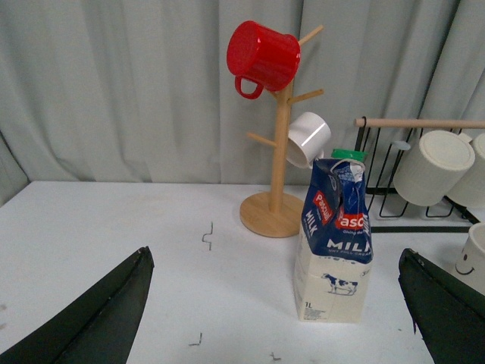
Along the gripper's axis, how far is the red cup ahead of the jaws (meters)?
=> 0.303 m.
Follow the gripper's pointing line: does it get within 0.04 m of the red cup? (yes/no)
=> Yes.
